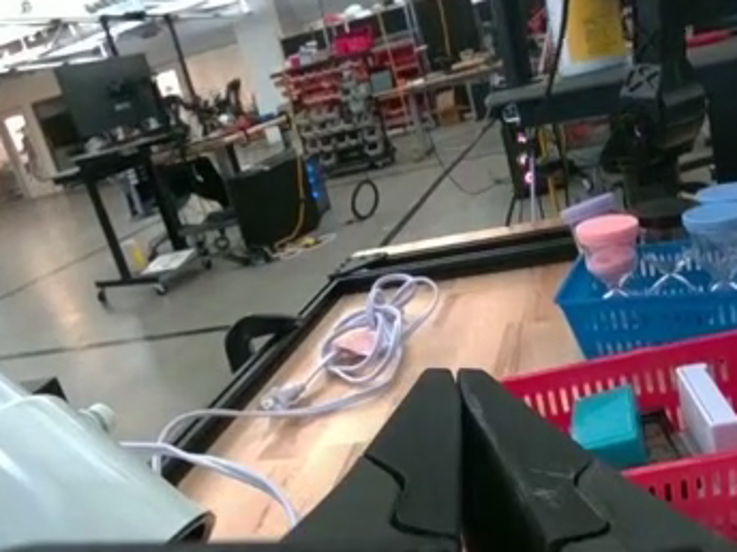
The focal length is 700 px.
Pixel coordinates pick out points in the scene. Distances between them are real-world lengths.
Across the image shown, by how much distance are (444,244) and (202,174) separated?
157.83 inches

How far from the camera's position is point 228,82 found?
513.8 cm

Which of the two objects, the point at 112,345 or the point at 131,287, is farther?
the point at 131,287

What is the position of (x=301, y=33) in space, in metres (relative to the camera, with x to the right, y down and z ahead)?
(-0.475, -1.731, 4.950)

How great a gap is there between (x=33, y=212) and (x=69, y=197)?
0.305m

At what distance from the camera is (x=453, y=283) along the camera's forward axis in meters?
0.760

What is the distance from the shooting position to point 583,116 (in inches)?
41.39

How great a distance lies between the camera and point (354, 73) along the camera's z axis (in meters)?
4.951

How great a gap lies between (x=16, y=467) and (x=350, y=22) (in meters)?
4.975

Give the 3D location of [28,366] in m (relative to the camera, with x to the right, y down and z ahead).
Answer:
(-1.735, 0.465, 3.611)

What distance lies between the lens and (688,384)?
346 mm

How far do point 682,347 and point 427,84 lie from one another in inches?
183.80

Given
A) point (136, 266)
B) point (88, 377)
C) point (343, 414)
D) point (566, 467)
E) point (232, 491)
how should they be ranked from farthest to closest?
point (136, 266), point (88, 377), point (343, 414), point (232, 491), point (566, 467)

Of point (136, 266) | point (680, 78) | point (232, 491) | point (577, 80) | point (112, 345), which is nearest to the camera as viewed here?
point (232, 491)

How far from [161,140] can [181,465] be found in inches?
152.65

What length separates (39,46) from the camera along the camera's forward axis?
4981 mm

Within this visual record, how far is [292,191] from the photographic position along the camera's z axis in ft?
14.114

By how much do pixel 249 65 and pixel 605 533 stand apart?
17.610 feet

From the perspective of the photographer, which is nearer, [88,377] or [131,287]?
[88,377]

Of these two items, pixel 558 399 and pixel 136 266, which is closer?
pixel 558 399

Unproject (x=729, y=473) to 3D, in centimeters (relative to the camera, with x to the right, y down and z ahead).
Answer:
(15.9, 8.7, 29.6)

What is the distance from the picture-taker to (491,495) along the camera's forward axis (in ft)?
0.264

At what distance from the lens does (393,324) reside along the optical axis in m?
0.644
